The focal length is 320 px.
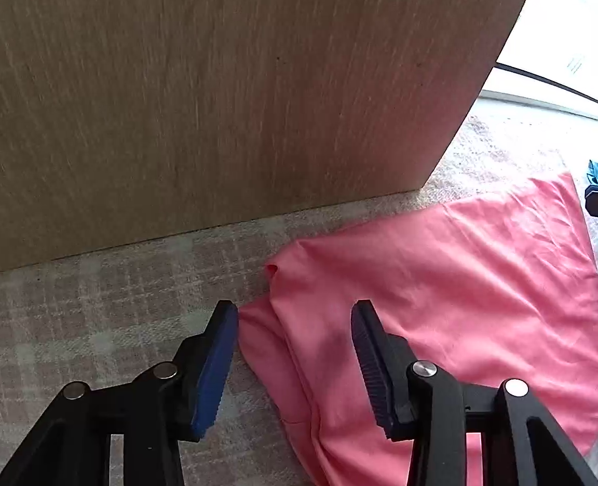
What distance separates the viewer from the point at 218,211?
14.4cm

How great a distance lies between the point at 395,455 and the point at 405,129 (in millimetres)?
150

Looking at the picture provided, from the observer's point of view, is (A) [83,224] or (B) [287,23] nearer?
(B) [287,23]

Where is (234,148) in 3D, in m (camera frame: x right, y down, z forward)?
(-0.024, -0.036, 0.117)

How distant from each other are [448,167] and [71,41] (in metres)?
0.220

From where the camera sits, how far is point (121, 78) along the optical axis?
7.5 centimetres

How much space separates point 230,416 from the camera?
0.386ft

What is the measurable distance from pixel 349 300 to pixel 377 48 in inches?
4.12

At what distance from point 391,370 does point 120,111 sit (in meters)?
0.115

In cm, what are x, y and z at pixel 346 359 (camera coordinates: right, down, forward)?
(2.0, 4.9, 12.9)

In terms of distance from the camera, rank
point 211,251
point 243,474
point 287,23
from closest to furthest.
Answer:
point 287,23
point 243,474
point 211,251

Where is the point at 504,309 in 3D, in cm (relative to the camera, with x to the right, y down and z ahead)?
(11.6, 3.9, 15.2)

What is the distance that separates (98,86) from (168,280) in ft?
0.292

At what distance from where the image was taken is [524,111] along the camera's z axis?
0.901 ft

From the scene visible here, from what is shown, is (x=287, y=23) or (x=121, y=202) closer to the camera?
(x=287, y=23)

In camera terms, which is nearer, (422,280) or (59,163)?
(59,163)

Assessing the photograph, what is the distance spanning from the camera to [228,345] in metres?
0.110

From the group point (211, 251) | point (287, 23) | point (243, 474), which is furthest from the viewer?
point (211, 251)

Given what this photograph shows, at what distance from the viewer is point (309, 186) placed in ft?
0.498

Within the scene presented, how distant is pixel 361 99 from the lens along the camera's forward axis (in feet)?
0.382

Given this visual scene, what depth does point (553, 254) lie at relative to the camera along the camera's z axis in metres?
0.176

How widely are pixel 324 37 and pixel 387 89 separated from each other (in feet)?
0.131

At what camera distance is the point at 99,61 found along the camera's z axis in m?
0.067
